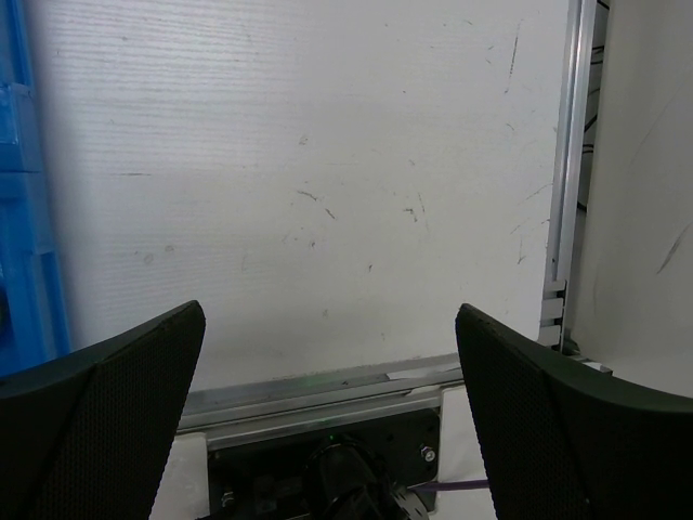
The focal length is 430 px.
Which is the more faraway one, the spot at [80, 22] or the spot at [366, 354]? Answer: the spot at [366, 354]
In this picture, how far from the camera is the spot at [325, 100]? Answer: 30.2 centimeters
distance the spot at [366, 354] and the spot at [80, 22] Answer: 29.7 centimeters
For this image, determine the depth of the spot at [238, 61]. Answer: 27.9 centimeters
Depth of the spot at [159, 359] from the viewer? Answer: 11.6 centimeters
